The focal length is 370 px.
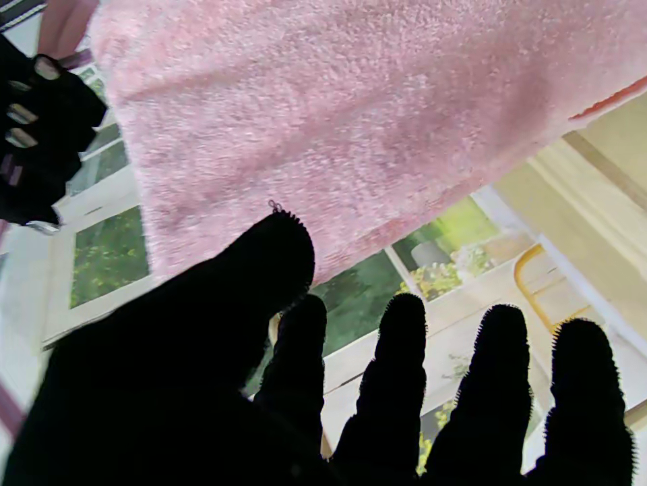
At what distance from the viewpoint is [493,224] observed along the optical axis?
628 mm

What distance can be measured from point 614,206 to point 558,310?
0.925 ft

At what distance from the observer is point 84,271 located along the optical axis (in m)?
0.760

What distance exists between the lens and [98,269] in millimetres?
760

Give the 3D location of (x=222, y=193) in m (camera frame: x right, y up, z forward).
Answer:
(-0.049, 0.024, 0.182)

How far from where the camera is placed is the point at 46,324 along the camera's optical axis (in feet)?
2.305

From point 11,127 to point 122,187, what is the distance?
70.0cm

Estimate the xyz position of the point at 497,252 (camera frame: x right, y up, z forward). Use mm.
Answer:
(291, -17, 606)

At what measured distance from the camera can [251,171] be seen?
0.598 ft

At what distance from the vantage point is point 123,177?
899 mm

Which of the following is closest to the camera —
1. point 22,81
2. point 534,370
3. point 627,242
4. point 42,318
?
point 22,81

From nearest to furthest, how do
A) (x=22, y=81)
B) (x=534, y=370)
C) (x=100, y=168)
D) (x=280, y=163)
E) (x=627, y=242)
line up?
1. (x=280, y=163)
2. (x=22, y=81)
3. (x=627, y=242)
4. (x=534, y=370)
5. (x=100, y=168)

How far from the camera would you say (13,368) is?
66.1cm

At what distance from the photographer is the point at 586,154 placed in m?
0.321

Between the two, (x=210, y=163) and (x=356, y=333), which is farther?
(x=356, y=333)

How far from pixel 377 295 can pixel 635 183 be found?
0.386 meters

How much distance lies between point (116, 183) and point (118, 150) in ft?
0.390

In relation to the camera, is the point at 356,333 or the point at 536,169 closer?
the point at 536,169

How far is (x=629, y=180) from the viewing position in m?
0.290

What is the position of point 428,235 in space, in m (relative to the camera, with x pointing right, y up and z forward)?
(0.187, 0.012, 0.647)

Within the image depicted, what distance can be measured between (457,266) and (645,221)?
1.050ft

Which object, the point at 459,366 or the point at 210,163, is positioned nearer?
the point at 210,163

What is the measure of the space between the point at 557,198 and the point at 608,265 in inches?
3.53
